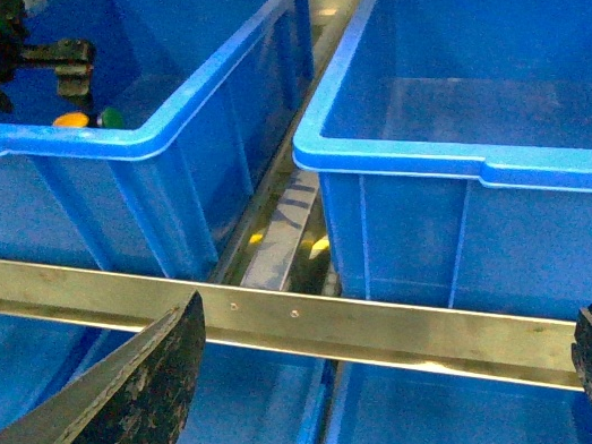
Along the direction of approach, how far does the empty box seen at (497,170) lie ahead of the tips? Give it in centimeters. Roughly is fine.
approximately 15 centimeters
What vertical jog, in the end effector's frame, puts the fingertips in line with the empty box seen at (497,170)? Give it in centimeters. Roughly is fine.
down by 3 centimeters
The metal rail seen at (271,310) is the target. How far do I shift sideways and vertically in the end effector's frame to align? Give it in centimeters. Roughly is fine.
left by 7 centimeters / down by 19 centimeters
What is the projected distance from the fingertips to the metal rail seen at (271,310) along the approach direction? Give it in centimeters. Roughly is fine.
approximately 21 centimeters
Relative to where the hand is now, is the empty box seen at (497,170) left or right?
right
